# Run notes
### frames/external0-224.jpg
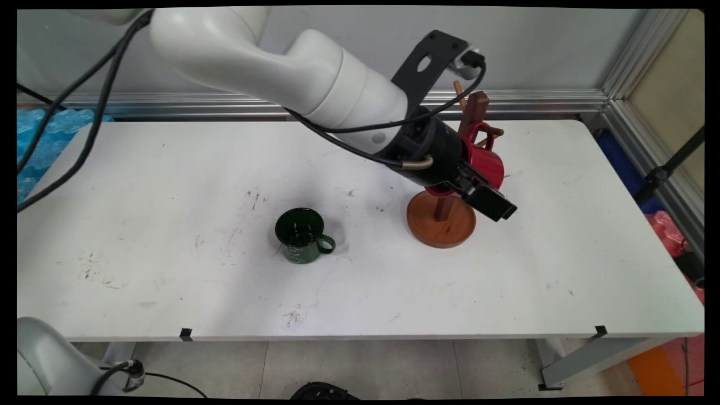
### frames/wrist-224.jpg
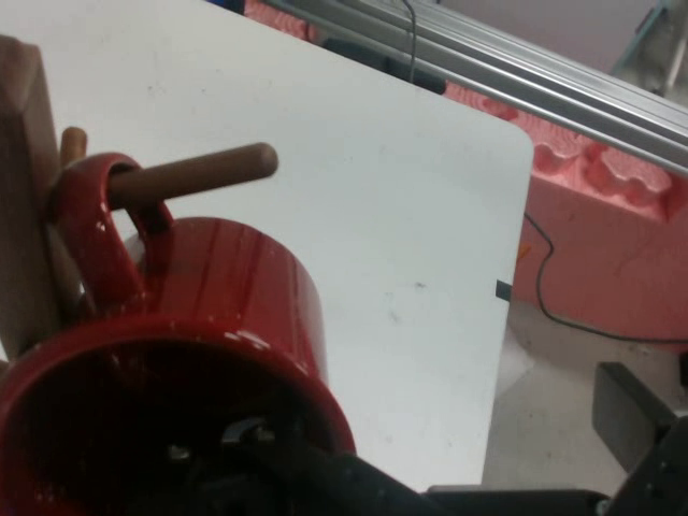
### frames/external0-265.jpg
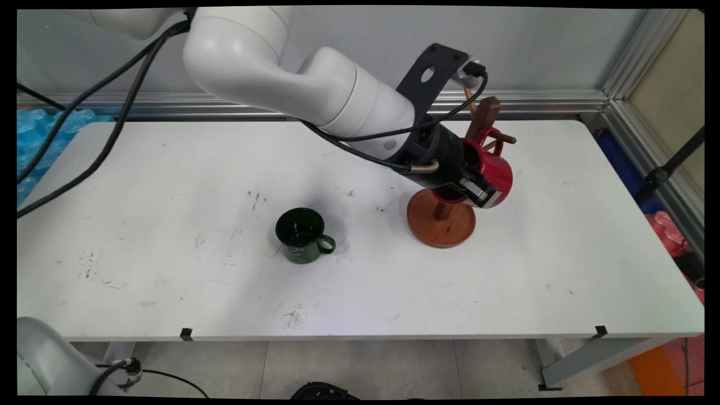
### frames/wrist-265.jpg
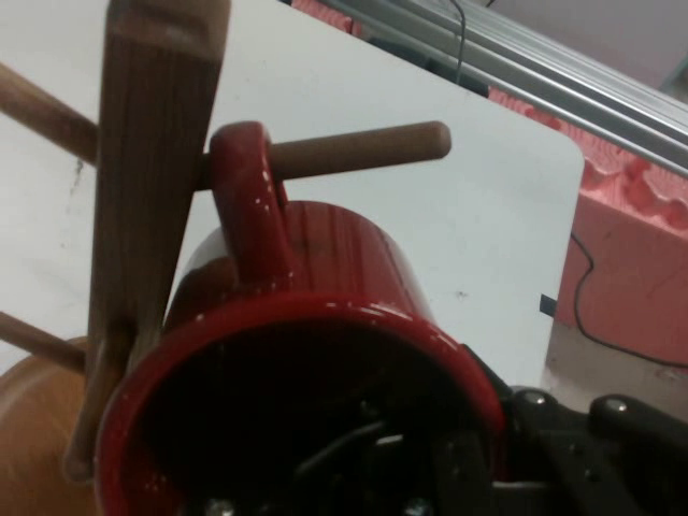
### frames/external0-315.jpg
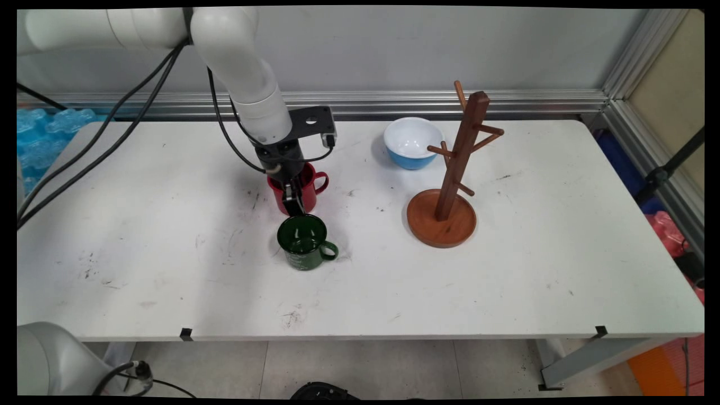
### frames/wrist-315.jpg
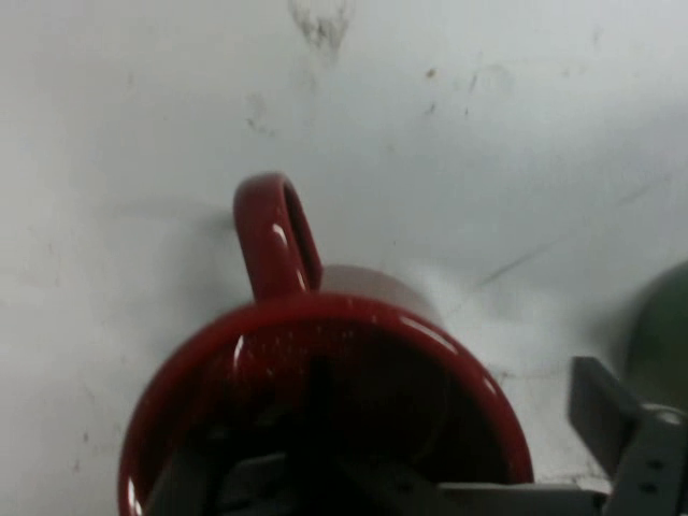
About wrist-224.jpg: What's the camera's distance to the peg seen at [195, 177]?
about 16.6 centimetres

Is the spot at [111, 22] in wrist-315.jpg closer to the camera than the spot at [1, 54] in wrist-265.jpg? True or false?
true

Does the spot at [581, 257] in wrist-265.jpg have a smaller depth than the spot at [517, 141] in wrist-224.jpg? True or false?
false

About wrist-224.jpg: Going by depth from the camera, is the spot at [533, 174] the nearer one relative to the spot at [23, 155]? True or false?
false

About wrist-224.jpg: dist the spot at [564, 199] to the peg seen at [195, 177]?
about 96.0 centimetres

